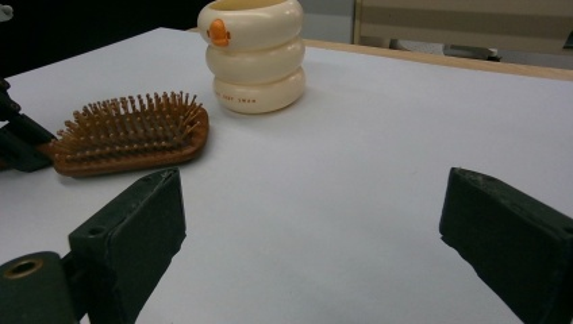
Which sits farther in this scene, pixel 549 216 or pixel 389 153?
pixel 389 153

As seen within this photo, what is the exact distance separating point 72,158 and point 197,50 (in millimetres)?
319

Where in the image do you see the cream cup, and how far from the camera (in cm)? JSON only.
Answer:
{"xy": [254, 54], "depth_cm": 26.9}

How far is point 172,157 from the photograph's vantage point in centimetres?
24.2

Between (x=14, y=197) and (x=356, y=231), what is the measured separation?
10.48 inches

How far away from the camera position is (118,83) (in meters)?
0.41

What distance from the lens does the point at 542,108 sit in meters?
0.28

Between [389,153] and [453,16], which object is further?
[453,16]

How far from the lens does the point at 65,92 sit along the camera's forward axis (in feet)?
1.30

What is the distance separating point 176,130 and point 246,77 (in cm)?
8.3

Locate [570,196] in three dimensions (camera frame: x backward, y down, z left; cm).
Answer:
(-19.0, 2.3, -18.6)

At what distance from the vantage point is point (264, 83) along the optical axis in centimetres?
28.7

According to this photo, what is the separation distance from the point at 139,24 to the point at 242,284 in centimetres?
163.5

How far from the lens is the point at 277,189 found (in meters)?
0.22

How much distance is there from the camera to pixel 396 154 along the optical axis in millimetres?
239

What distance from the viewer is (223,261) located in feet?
0.57

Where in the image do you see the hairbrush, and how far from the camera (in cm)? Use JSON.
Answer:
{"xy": [127, 132], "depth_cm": 24.8}

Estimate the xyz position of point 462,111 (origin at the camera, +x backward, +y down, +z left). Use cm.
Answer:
(-28.4, -4.9, -17.2)

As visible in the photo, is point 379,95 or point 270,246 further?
point 379,95
